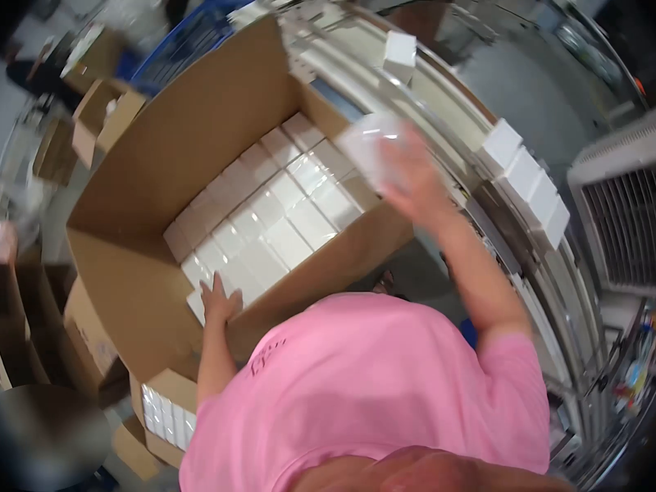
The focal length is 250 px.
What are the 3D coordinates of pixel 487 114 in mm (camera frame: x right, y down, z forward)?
(397, -328, 469)

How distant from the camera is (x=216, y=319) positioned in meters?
0.44

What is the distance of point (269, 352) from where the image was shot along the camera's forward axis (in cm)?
26.8

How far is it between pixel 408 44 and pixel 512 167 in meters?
0.36

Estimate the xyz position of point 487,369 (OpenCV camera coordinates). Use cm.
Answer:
(17.4, 13.6, 21.0)

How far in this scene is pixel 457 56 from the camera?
137.6 centimetres

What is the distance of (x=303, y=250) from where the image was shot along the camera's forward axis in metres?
0.60

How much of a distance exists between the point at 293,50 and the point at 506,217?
700 mm

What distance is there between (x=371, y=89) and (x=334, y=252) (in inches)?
15.51

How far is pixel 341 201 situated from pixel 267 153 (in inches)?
10.91

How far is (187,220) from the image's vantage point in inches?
26.82

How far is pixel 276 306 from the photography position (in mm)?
509

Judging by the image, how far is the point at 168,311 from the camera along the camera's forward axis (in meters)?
0.56

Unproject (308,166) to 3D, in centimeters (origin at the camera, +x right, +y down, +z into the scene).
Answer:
(-5.4, -22.2, 67.2)

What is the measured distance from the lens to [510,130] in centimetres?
40.3

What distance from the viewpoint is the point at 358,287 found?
4.095 ft
